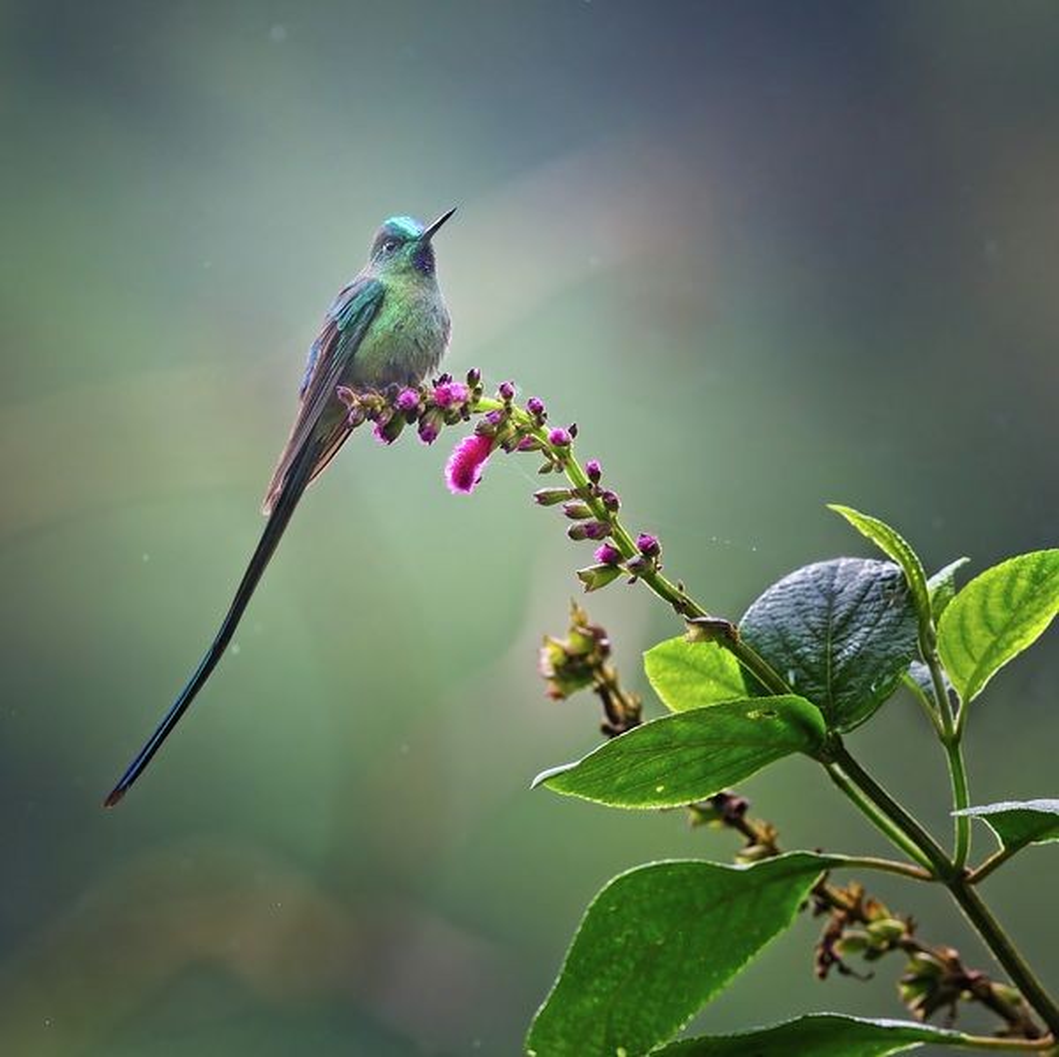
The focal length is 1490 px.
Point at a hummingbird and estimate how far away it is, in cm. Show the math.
Position in the image: (359, 362)
Edges: (110, 807), (454, 209)
Apparent size = √((454 - 110)² + (807 - 209)²) = 690 px
Physical size ≈ 18.0 cm
Depth = focal length · physical size / apparent size = 1490 · 18.0 / 690 = 38.9 cm
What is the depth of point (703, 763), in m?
0.234
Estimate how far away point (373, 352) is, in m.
0.385
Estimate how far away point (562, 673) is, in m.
0.259
